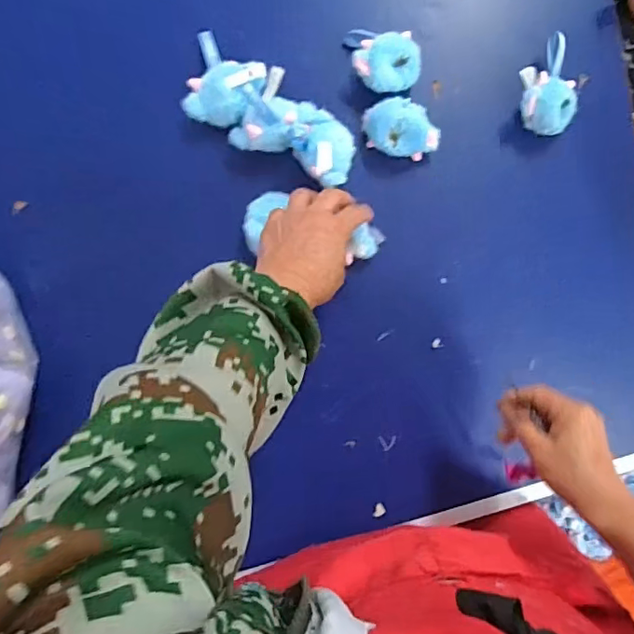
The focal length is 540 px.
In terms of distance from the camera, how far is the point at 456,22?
53.9cm

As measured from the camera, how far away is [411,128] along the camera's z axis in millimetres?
513

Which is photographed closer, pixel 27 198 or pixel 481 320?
pixel 481 320

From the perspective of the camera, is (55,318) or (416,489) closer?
(416,489)

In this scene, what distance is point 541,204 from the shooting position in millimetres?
555

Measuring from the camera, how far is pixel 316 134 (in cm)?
51.5

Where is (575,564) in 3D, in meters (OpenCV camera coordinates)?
(0.231, 0.220, 0.450)

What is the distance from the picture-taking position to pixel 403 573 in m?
0.385

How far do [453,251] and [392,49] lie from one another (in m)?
0.205

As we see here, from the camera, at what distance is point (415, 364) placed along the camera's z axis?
1.875ft

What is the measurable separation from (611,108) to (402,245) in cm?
27.2

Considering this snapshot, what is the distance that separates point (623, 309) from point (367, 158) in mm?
332

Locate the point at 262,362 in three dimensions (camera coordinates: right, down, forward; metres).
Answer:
(-0.031, 0.028, 0.335)

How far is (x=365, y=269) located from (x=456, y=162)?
146 millimetres

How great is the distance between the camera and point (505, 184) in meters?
0.549

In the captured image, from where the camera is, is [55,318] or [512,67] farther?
[55,318]

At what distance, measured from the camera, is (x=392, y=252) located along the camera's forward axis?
0.559 m

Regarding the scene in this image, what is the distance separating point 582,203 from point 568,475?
31.4 cm

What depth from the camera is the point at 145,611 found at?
7.23 inches

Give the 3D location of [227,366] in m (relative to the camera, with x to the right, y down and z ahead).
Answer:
(-0.048, 0.028, 0.313)

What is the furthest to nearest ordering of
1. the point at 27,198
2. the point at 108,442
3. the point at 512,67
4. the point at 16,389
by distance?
1. the point at 27,198
2. the point at 512,67
3. the point at 16,389
4. the point at 108,442

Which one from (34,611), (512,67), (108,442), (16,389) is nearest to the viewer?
(34,611)

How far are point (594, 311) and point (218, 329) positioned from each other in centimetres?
43.7
